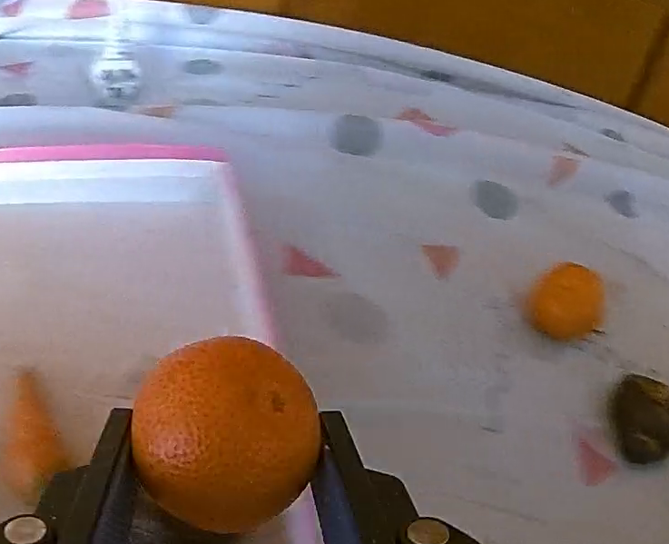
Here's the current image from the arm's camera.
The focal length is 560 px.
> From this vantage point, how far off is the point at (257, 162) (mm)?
299mm
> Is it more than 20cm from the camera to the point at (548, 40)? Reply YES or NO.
YES
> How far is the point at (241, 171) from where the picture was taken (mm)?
291mm
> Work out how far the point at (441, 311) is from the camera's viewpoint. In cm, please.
26.2cm
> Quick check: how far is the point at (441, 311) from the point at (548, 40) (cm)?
35.1cm
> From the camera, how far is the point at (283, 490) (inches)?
3.7in
